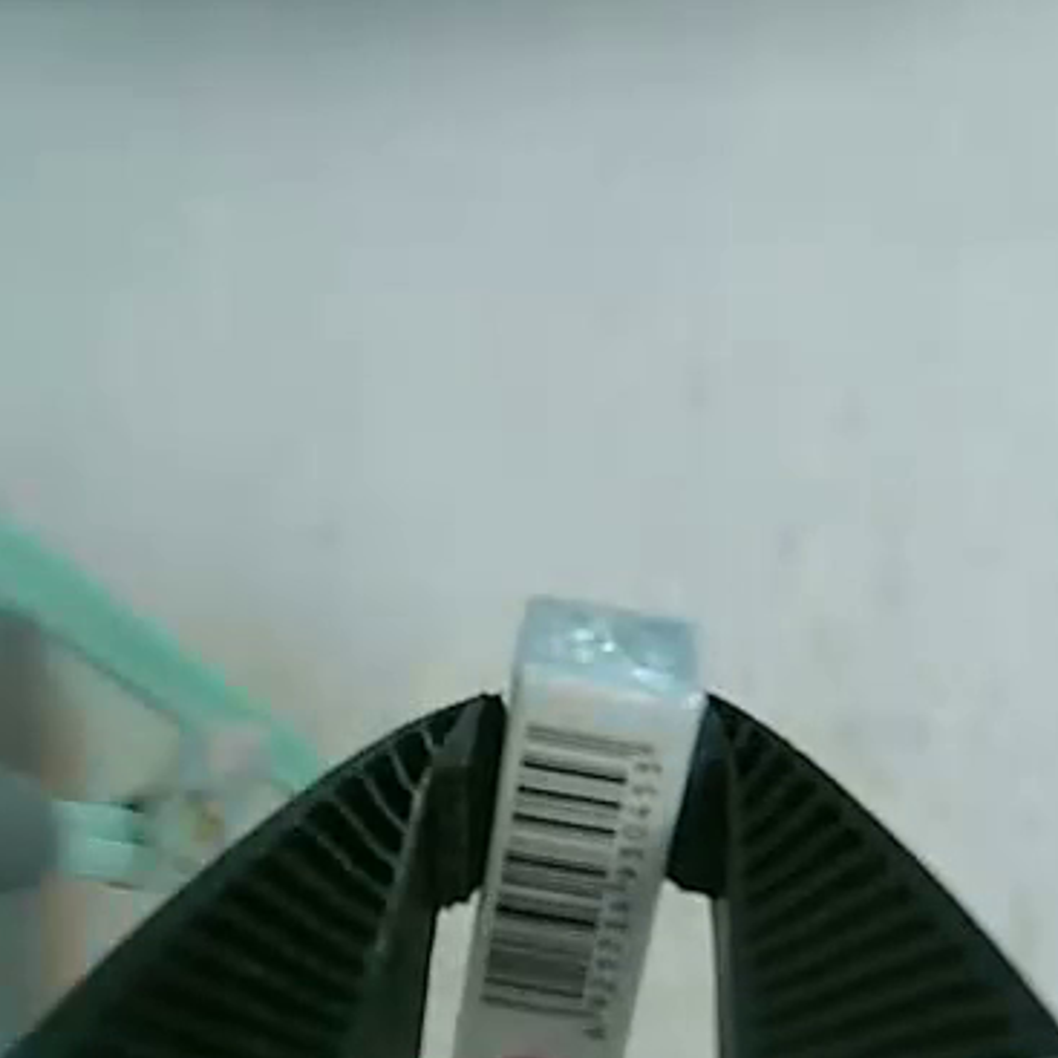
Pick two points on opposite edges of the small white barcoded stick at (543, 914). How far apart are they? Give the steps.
Actual span ≈ 1.7 cm
Opposite edges: (483, 905), (651, 931)
Span in pixels = sqrt((651 - 483)^2 + (931 - 905)^2) = 170 px
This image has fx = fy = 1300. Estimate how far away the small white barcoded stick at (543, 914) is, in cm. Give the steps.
Distance = focal length * actual span / span in pixels = 1300 * 1.7 / 170 = 13.0 cm
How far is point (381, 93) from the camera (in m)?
0.439
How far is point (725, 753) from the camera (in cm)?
12.3
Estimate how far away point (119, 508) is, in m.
0.392
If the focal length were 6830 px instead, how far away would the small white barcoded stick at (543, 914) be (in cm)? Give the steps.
Distance = focal length * actual span / span in pixels = 6830 * 1.7 / 170 = 68.3 cm
